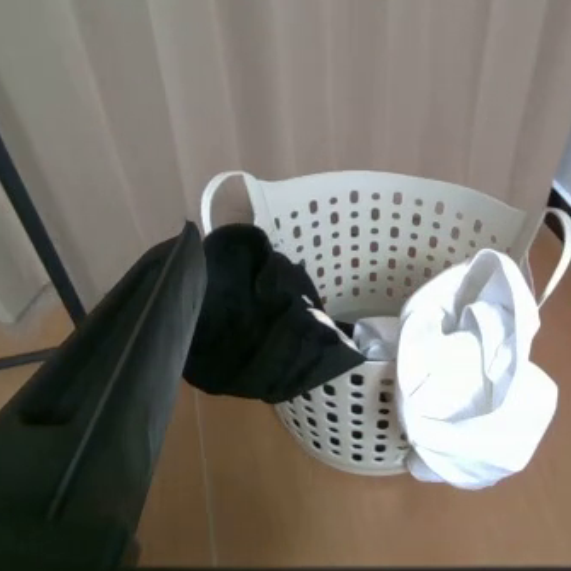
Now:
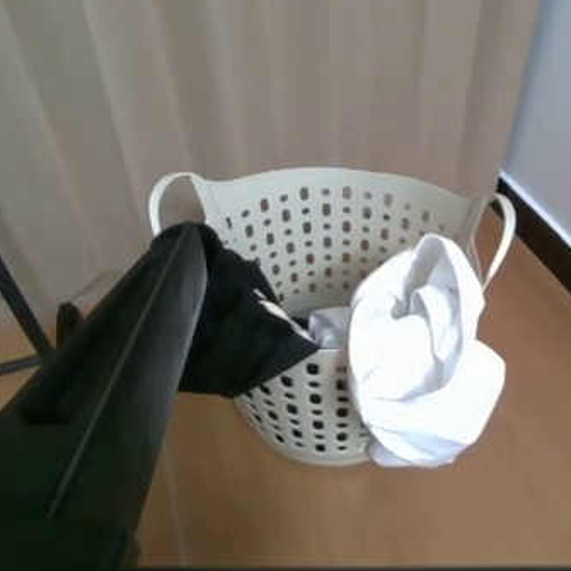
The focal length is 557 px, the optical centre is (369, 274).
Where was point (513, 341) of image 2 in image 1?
[559, 360]
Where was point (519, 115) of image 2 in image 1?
out of view
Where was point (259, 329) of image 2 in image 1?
[306, 337]
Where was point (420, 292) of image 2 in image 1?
[472, 307]
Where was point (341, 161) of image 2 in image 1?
[392, 165]
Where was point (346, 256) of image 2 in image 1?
[392, 262]
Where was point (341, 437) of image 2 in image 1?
[380, 448]
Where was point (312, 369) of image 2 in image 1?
[356, 379]
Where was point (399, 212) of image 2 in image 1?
[450, 221]
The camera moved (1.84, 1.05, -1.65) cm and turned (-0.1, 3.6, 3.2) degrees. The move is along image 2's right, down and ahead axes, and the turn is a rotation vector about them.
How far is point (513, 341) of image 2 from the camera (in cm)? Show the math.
Match in image 1: (559, 360)
Lens distortion: small
Corrected for the turn = (559, 360) rotated by (0.1, -3.6, -3.2) degrees = (525, 348)
Parallax in x = 525 − 513 = 12 px
Pixels from centre = 525 − 369 = 156 px
Depth = (focal length × move right − pixels from centre × move ahead) / parallax = (557 × 1.84 − 156 × (-1.65)) / 12 = (1024.88 − (-257.4)) / 12 = 1282.28 / 12 = 106.9 cm
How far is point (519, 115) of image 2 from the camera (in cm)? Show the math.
Match in image 1: out of view, so can't triangulate
Depth ≈ 120.1 cm
